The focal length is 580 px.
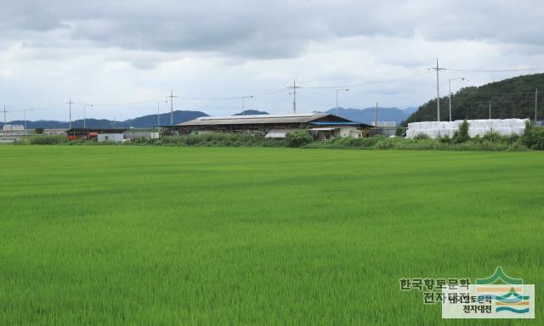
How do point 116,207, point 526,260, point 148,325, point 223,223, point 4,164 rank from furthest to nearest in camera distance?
point 4,164 > point 116,207 > point 223,223 > point 526,260 > point 148,325

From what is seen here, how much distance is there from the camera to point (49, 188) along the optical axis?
1636cm

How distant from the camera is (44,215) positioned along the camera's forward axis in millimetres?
10906

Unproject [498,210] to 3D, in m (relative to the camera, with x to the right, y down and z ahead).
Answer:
(4.35, 0.91, 11.07)

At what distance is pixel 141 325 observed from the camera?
180 inches

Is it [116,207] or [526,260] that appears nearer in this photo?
[526,260]

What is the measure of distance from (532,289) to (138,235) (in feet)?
18.1

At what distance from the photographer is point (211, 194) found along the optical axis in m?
14.3

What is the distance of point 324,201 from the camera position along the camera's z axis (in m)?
12.6

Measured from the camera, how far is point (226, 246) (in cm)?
757

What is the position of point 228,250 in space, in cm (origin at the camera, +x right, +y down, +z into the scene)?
(-56, 112, 741)

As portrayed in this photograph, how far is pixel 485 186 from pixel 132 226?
34.4 ft

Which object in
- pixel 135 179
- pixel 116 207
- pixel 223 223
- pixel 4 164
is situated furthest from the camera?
pixel 4 164

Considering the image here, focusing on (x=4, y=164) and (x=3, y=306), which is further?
(x=4, y=164)

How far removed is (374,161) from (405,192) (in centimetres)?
1651

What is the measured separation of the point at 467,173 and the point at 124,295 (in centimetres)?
1793

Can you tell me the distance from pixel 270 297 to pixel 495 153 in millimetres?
39557

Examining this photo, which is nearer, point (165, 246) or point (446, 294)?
point (446, 294)

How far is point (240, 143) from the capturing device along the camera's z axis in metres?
71.5

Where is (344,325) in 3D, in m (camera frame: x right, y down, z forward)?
(0.57, 1.27, 4.50)

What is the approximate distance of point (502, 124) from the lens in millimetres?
57938

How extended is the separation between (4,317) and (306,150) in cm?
4889

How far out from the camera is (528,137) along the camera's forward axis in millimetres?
46688
